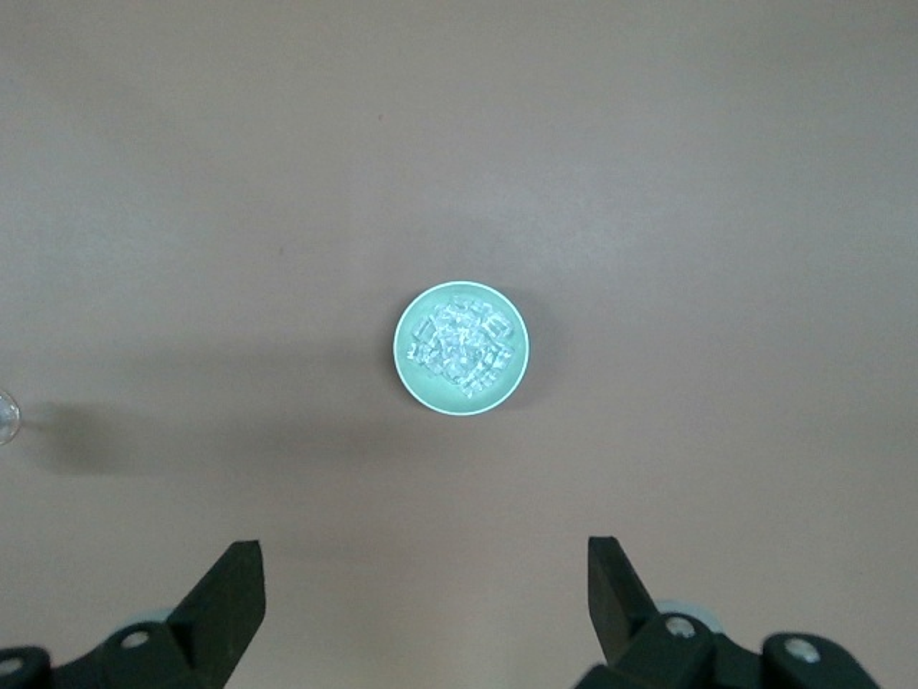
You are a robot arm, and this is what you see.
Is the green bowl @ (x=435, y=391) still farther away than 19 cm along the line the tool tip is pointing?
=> yes
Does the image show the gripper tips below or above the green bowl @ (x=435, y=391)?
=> below
